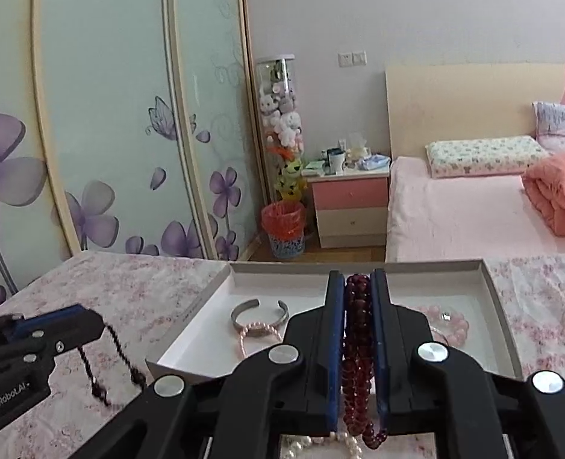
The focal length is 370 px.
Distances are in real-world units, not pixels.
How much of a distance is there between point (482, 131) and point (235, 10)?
5.740ft

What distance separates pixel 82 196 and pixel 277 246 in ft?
4.221

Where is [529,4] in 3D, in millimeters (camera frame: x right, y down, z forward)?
(1477, -1389, 1607)

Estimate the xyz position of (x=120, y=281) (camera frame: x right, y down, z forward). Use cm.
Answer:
(-26.9, 8.9, 57.0)

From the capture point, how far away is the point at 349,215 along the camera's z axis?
2.135m

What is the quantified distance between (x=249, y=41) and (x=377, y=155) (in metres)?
1.157

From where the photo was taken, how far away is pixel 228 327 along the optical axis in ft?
1.372

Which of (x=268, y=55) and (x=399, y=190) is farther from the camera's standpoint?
(x=268, y=55)

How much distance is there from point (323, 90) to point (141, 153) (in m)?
1.305

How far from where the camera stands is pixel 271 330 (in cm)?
38.7

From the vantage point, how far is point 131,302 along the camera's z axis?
1.647ft

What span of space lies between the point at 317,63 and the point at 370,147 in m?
0.647

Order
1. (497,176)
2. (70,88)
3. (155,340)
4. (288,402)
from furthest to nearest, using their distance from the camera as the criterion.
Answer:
(497,176), (70,88), (155,340), (288,402)

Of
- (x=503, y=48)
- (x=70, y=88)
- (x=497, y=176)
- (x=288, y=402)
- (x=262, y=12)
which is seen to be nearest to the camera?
(x=288, y=402)

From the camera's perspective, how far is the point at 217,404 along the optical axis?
7.2 centimetres

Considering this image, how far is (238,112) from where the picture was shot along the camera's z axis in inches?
87.23

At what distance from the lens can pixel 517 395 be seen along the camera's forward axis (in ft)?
0.202

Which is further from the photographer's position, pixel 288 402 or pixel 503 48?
pixel 503 48

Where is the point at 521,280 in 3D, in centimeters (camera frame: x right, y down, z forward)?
(28.6, 7.0, 38.3)

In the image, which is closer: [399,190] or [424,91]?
[399,190]

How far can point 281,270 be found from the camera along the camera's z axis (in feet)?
1.573

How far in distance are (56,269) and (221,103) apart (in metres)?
1.580

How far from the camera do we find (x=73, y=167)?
3.592 feet
